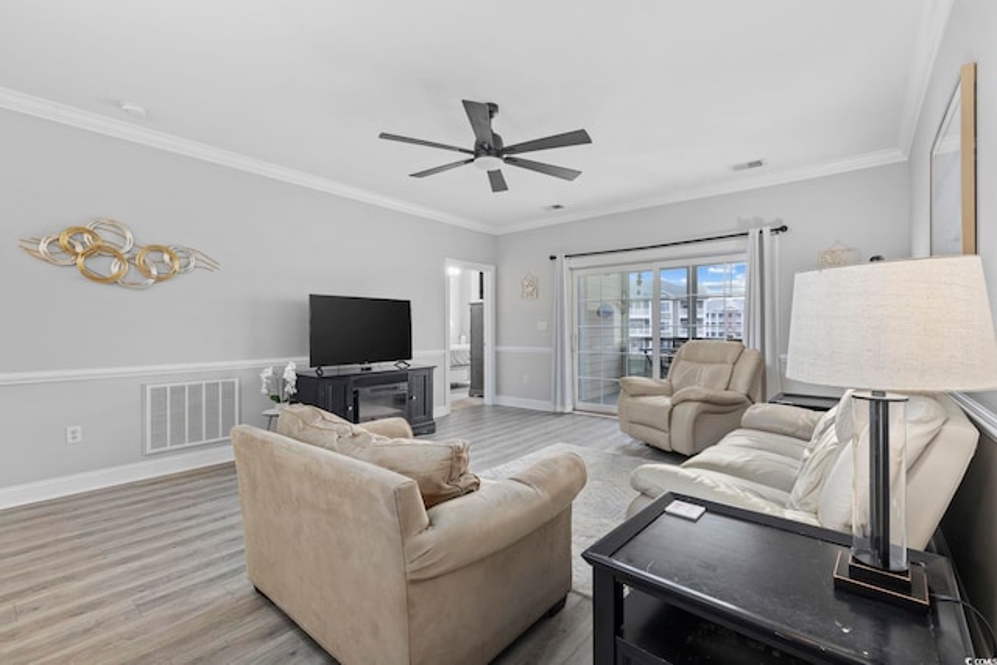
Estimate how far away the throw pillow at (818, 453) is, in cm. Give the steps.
Opposite edges: (839, 405), (799, 510)
Actual span ≈ 40.6 cm
Span in pixels = √((839 - 799)² + (510 - 405)²) = 112 px
Focal length ≈ 460 px
Distance from the camera = focal length × actual span / span in pixels = 460 × 40.6 / 112 = 166.8 cm
